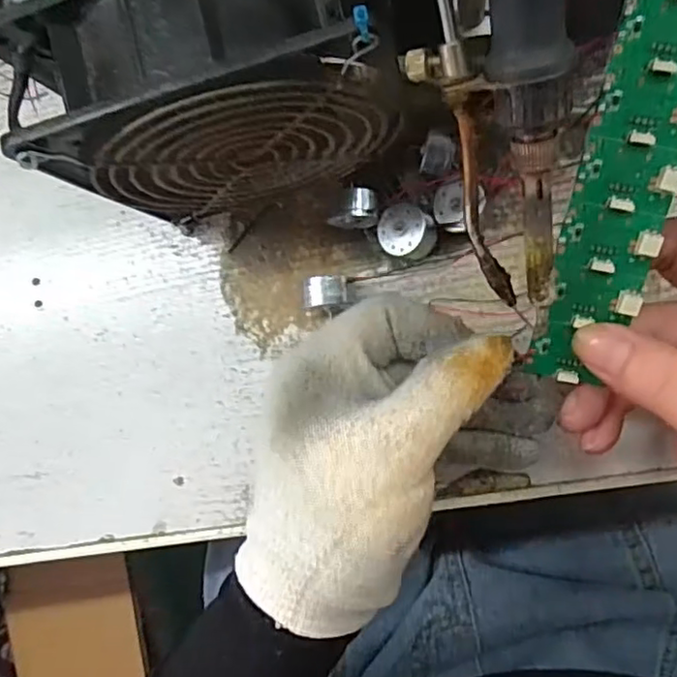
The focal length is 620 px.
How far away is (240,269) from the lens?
0.987 feet

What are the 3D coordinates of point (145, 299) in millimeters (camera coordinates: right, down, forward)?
(-94, -19, 311)

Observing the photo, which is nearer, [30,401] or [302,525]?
[302,525]

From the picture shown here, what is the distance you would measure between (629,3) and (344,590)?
7.71 inches

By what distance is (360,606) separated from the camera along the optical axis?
204mm

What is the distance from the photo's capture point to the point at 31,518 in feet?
1.044

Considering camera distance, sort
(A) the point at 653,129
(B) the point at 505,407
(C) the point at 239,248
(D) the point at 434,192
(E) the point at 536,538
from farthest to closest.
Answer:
(E) the point at 536,538
(C) the point at 239,248
(D) the point at 434,192
(B) the point at 505,407
(A) the point at 653,129

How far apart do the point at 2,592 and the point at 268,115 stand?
0.472 meters

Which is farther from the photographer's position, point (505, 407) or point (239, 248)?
point (239, 248)

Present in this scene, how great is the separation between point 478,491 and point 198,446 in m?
0.135

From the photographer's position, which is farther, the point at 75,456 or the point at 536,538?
the point at 536,538

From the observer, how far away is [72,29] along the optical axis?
19.4 centimetres

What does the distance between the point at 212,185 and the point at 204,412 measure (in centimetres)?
10.8

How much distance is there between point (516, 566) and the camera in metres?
0.403

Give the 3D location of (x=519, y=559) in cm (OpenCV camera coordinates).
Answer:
(11.9, 14.5, 40.1)

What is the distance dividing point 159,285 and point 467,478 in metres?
0.174

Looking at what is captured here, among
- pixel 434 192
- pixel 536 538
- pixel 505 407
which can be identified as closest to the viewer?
pixel 505 407

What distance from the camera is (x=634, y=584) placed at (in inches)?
14.44

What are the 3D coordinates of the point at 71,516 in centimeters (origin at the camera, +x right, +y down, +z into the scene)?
(-13.4, 9.0, 31.5)

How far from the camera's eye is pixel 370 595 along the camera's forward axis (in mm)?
202

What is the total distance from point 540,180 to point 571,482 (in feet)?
0.497

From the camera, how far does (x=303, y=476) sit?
202mm

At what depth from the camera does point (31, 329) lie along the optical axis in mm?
320
